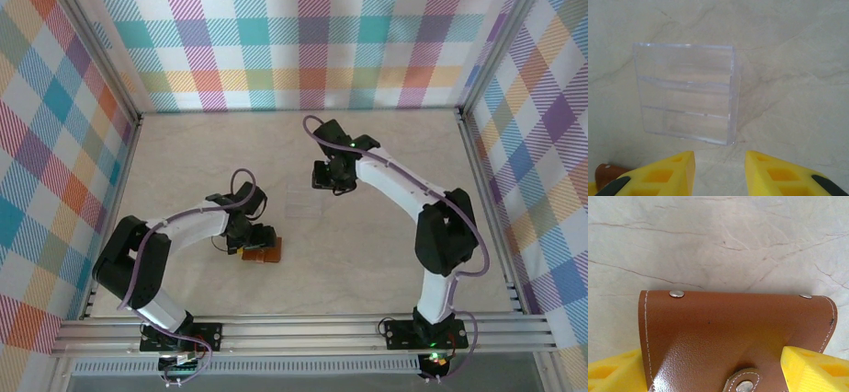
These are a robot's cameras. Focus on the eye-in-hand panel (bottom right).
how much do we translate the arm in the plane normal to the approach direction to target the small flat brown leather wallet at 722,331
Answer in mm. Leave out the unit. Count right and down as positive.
[2, -23]
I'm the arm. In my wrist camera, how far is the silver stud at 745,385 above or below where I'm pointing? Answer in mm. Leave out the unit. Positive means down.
14
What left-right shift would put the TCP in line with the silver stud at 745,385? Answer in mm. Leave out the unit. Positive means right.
16
